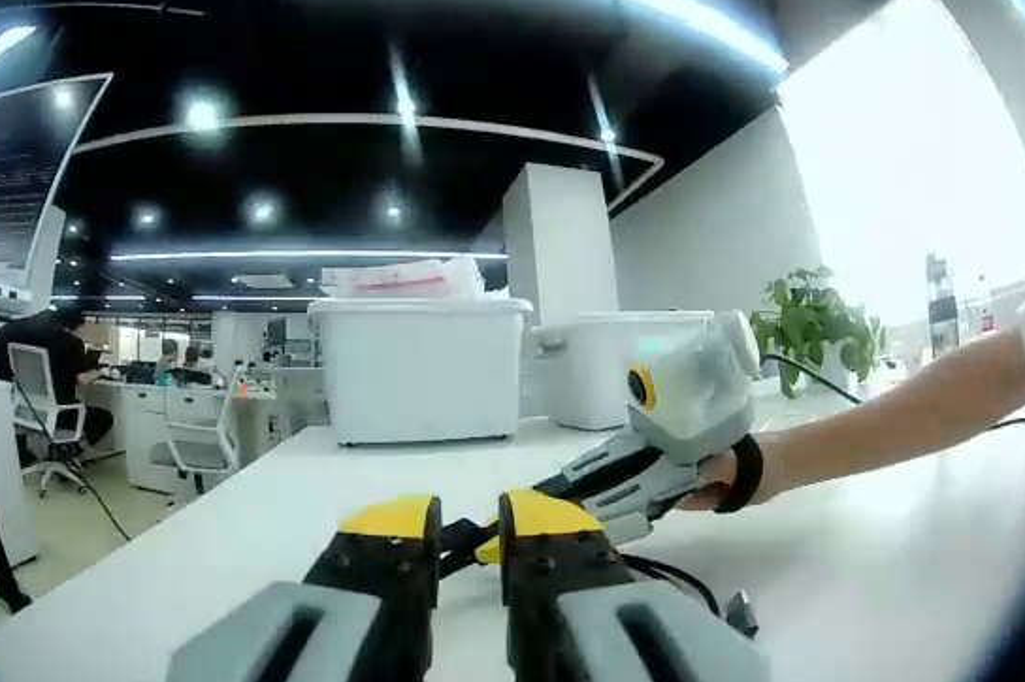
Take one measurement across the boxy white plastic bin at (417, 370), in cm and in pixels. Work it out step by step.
Actual span ~ 37.6 cm
Edges: (325, 372), (519, 372)
Span in the image = 519 - 325 = 194 px
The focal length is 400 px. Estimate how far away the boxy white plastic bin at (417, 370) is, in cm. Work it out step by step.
Distance = focal length * actual span / span in the image = 400 * 37.6 / 194 = 77.5 cm
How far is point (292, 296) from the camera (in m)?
5.328
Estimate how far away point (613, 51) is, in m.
2.199
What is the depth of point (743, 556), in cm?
17.5
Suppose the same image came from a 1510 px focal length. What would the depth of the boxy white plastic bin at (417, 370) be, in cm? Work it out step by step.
Distance = focal length * actual span / span in the image = 1510 * 37.6 / 194 = 292.7 cm
